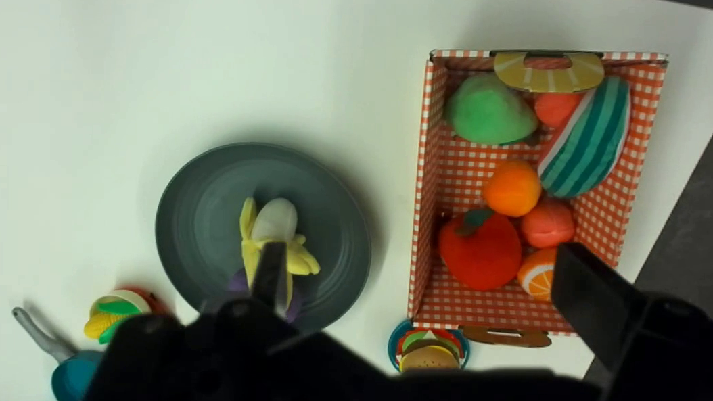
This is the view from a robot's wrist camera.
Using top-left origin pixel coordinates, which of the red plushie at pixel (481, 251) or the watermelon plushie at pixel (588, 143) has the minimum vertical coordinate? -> the watermelon plushie
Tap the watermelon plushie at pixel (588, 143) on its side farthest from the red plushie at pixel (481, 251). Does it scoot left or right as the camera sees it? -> left
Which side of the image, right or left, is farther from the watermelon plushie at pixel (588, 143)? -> left
